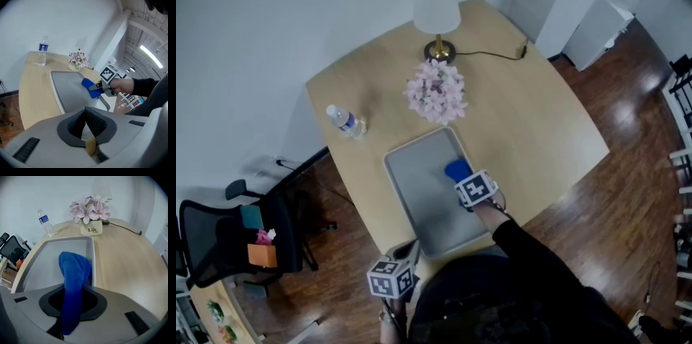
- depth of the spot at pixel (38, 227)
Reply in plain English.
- 55.0 cm from the camera.
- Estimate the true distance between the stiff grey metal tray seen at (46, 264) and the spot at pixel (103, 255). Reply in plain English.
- roughly 21.3 cm
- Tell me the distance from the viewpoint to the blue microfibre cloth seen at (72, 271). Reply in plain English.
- It's roughly 9.0 cm from the lens.
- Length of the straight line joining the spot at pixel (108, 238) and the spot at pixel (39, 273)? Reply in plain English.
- Roughly 34.5 cm in a straight line.
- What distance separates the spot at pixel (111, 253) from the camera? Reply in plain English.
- Maybe 18.3 cm.
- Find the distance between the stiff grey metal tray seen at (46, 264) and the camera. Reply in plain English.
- Depth: 15.2 cm.
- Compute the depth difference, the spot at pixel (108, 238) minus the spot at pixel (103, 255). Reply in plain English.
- Something like 5.9 cm.
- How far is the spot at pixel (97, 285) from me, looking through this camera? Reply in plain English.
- Around 12.4 cm.
